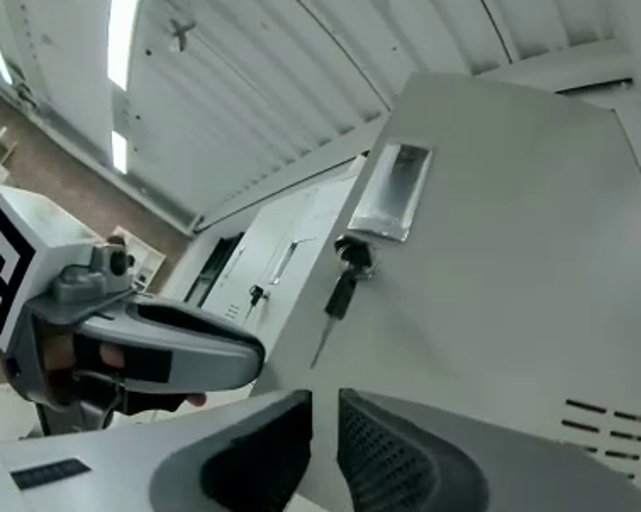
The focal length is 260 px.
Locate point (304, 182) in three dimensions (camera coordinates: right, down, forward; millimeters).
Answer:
(-134, -616, 2095)

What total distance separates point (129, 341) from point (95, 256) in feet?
0.249

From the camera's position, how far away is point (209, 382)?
5.28 inches

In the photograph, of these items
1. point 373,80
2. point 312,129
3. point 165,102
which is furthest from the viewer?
point 165,102

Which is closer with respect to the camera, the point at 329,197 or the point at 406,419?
the point at 406,419

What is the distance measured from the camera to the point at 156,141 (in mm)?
2877

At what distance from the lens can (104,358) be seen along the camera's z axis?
11.1 centimetres

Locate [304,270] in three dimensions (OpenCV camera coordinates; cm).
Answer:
(-2.8, 2.5, 44.0)

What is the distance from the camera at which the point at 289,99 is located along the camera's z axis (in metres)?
1.706

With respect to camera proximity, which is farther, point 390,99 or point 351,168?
point 390,99

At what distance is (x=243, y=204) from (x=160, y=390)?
10.416 ft

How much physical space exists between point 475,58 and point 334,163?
108.4 centimetres

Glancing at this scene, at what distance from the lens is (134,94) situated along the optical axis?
2.158 meters

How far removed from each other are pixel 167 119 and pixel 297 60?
1857 millimetres

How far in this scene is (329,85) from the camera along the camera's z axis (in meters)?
1.485

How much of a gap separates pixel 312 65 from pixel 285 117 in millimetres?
544

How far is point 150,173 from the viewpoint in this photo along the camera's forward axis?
154.34 inches

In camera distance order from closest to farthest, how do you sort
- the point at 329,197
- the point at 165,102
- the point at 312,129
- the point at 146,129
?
the point at 329,197 → the point at 312,129 → the point at 165,102 → the point at 146,129

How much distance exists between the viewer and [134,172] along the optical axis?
13.577 feet

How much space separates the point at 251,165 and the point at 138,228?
10.305ft

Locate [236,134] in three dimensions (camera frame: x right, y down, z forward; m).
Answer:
(-0.804, -1.165, 2.276)

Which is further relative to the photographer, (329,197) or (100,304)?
(329,197)

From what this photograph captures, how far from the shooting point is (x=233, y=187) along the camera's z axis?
3.248 m
